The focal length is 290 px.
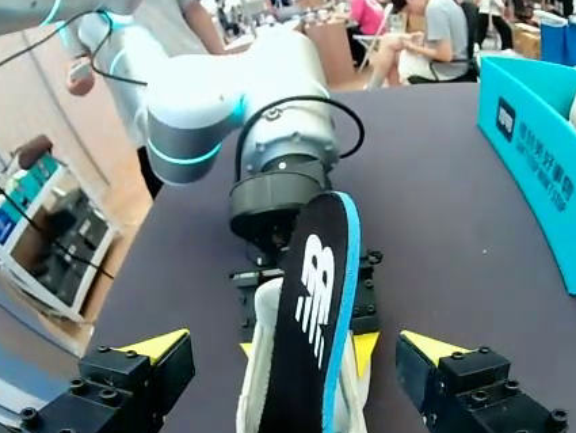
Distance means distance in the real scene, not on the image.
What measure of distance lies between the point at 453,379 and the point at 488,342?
0.21 metres

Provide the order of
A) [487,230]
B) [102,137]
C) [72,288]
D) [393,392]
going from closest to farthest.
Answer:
[393,392], [487,230], [72,288], [102,137]

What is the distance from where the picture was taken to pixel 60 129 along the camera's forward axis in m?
1.98

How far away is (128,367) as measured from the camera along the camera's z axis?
0.07 meters

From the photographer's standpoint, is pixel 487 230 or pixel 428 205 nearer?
pixel 487 230

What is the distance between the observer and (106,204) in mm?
2369

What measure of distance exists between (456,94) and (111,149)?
3.12 m

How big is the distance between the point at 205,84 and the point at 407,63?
168.3 centimetres

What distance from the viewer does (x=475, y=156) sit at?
381 mm

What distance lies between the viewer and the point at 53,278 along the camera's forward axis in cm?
126.0

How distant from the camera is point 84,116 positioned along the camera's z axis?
7.347ft

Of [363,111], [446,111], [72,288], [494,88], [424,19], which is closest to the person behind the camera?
[494,88]

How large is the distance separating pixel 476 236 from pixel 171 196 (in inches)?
20.66

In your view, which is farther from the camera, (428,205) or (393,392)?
(428,205)

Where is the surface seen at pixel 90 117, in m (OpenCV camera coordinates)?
(-2.036, -1.046, 2.301)

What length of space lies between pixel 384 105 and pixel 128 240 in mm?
1884

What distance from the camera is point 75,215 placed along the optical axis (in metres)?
1.50

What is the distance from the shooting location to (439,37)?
3.765 ft

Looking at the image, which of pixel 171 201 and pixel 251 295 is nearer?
pixel 251 295

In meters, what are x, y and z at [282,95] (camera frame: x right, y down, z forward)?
(-0.006, -0.116, 0.257)

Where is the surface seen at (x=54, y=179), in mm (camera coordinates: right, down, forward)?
(-1467, -254, 1346)

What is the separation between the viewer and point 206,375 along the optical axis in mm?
262

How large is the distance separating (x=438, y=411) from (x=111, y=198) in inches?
115.89
